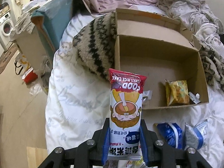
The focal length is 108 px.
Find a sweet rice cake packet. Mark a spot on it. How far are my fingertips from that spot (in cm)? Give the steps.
Where the fingertips would meet: pixel (124, 123), depth ≈ 13.1 cm
Sweet rice cake packet: pixel (126, 115), depth ≈ 10.1 cm
Forward = object depth - fingertip depth = 10.1 - 13.1 = -3.0 cm
Right of the fingertips ≈ 0.2 cm
Down from the fingertips ≈ -1.5 cm
Distance = sqrt(forward^2 + right^2 + down^2) = sqrt((-3.0)^2 + 0.2^2 + (-1.5)^2) = 3.4 cm
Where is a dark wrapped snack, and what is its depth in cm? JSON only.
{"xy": [109, 167], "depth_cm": 21.9}
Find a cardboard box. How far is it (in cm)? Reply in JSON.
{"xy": [158, 57], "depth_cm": 35.9}
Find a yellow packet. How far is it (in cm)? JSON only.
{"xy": [176, 94], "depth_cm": 31.4}
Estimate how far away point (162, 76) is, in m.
0.36
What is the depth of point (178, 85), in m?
0.31
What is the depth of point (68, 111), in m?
0.27
